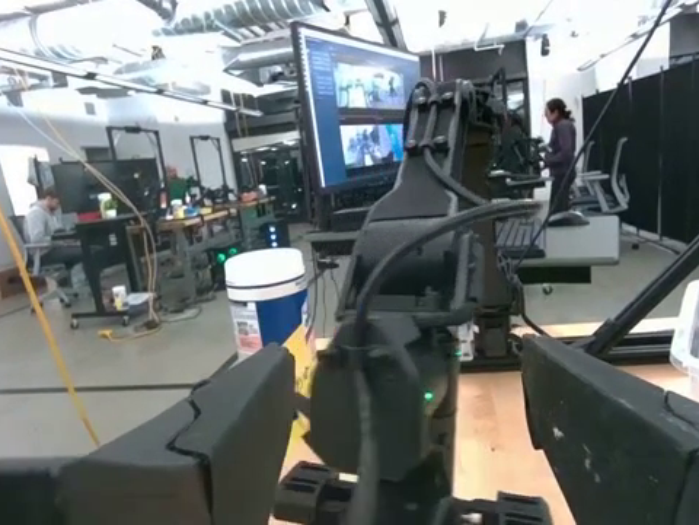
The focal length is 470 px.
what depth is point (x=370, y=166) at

Around 1.40 m.

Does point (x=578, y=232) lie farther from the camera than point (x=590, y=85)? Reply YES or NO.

NO.

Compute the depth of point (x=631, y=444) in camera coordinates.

Around 0.07 m.

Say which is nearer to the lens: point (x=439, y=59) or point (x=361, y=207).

Point (x=361, y=207).

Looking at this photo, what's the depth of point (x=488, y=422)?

Around 0.55 m.

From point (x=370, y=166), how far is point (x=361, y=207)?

Around 0.13 m.

